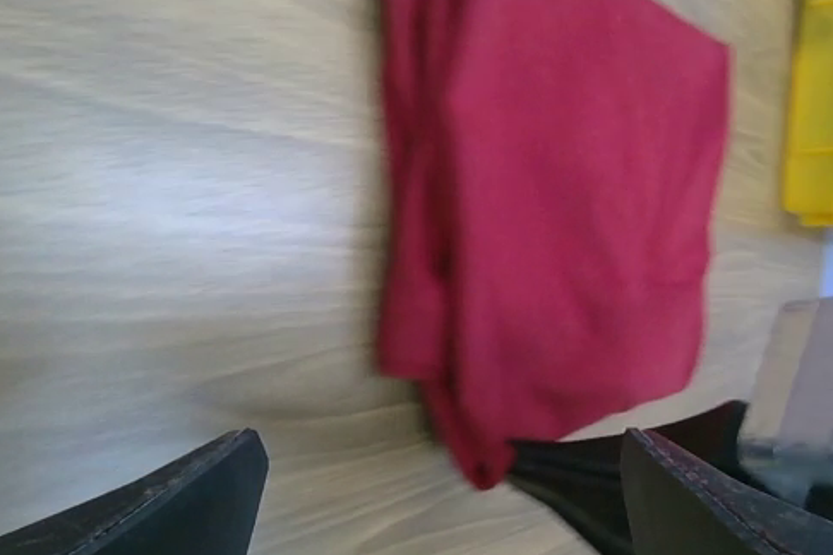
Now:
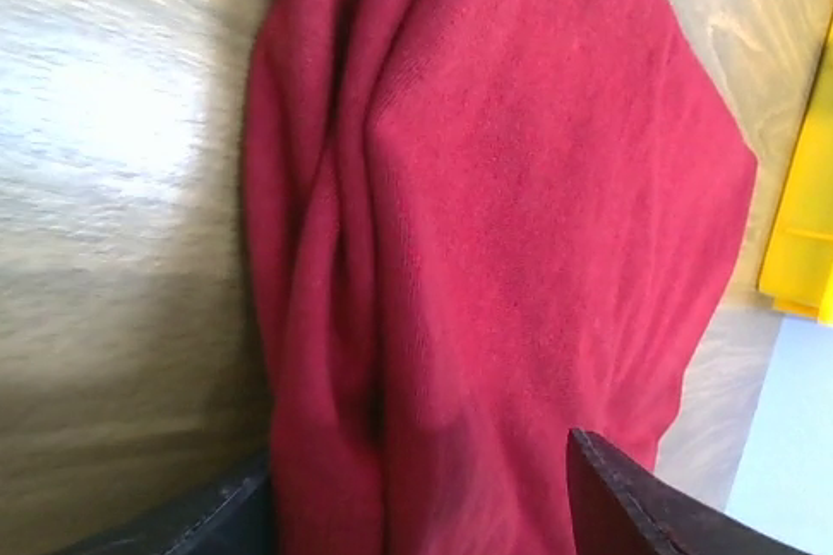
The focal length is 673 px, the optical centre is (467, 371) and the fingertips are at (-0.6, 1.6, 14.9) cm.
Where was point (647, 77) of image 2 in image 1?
[605, 20]
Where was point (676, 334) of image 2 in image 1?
[686, 195]
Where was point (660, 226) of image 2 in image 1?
[648, 118]
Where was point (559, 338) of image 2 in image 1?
[584, 205]
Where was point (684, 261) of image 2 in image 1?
[677, 139]
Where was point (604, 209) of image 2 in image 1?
[594, 111]
